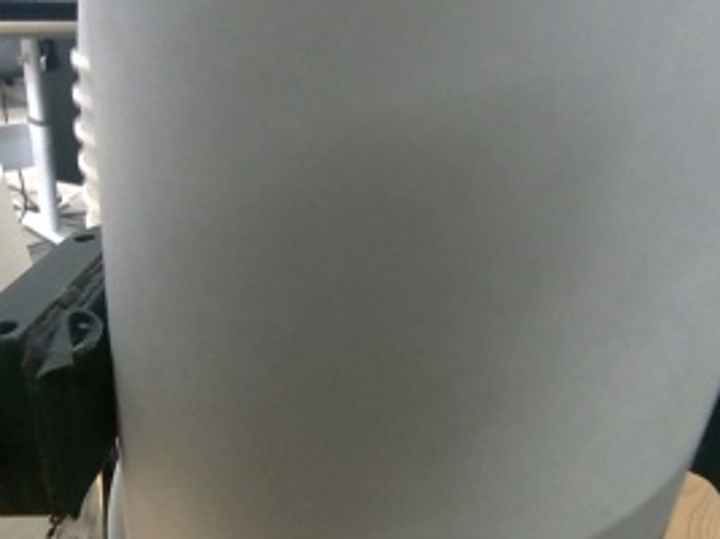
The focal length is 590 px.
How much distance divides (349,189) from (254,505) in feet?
0.121

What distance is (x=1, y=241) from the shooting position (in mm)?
173

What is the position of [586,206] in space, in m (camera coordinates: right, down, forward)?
(0.019, -0.005, 0.050)

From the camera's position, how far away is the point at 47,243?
1.906 meters

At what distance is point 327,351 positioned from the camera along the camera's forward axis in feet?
0.180

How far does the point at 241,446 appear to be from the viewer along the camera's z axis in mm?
61

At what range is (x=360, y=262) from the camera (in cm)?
5.1

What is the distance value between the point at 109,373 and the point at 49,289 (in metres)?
0.014

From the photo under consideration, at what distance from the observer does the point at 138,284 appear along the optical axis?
2.42 inches

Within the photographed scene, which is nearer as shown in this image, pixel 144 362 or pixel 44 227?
pixel 144 362

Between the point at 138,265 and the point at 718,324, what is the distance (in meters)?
0.062

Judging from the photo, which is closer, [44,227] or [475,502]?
[475,502]

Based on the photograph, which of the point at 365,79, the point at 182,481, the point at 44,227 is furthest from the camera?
the point at 44,227

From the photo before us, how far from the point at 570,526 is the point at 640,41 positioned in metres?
0.050

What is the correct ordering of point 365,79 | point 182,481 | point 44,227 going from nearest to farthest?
point 365,79 < point 182,481 < point 44,227

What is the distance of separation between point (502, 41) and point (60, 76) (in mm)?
2096

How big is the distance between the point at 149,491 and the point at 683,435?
0.065m

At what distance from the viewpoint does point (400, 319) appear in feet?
0.175

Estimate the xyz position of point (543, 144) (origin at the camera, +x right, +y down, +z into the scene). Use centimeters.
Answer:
(1.5, -1.0, 4.7)

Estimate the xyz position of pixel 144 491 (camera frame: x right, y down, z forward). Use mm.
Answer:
(-27, 28, 74)

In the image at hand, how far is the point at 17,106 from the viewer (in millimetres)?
3117

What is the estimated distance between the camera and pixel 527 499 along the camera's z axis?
2.43 inches
